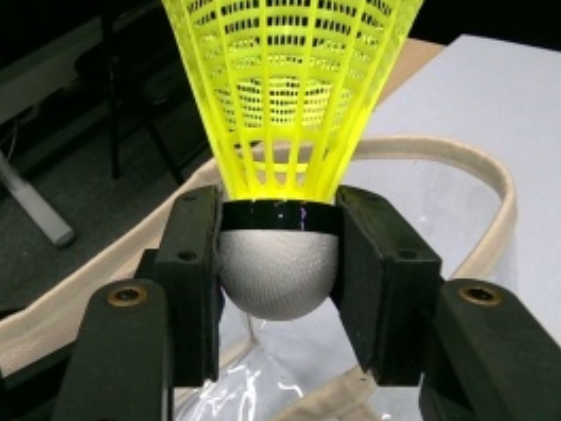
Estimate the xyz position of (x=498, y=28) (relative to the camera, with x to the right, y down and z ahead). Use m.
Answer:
(0.321, -0.269, 0.714)

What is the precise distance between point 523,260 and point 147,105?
94.7cm

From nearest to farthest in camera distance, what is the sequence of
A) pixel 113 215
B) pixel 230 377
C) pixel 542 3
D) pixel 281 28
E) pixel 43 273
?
pixel 281 28 < pixel 230 377 < pixel 542 3 < pixel 43 273 < pixel 113 215

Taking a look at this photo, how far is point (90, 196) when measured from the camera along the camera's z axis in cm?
151.0

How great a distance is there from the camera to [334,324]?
358 millimetres

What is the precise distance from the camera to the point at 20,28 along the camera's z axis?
130.5 cm

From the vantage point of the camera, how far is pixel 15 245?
55.18 inches

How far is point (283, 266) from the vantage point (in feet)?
0.28

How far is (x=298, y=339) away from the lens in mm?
352

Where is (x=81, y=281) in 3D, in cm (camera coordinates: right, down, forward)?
(-7.1, 2.5, 15.9)

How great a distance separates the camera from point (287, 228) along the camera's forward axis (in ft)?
0.28

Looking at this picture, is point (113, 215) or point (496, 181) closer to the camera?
point (496, 181)

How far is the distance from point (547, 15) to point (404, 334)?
0.73 metres

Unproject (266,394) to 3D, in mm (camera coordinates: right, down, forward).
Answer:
(-10, 132, 326)

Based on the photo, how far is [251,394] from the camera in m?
0.33

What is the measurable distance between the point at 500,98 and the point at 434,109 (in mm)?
69

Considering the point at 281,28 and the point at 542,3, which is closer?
the point at 281,28

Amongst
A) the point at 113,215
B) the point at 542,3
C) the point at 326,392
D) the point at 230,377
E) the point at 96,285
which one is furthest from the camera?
the point at 113,215

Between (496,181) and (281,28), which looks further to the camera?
(496,181)

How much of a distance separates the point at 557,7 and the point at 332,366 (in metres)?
0.59

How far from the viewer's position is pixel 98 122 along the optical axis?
1807 millimetres

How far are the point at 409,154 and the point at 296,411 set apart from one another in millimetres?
116

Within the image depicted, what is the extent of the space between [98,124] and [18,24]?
536mm
